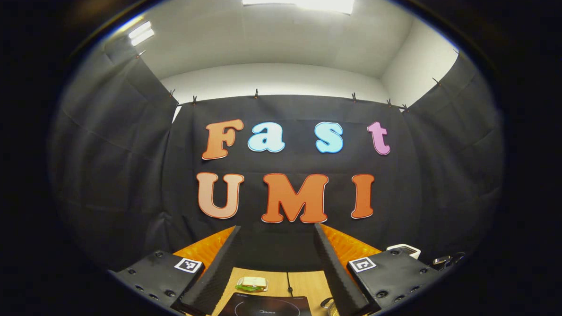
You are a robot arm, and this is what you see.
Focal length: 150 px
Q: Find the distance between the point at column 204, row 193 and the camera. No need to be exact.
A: 0.77 m
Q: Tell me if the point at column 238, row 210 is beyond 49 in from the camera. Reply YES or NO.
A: NO
